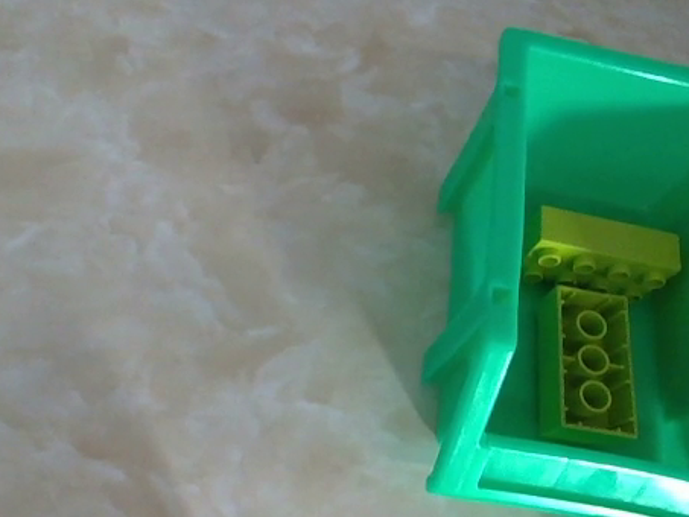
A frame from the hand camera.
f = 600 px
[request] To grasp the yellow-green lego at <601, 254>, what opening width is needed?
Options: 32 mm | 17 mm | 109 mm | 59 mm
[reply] 32 mm
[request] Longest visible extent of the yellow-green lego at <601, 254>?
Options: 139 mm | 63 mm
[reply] 63 mm
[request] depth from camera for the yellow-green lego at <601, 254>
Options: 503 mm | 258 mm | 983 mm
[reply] 258 mm
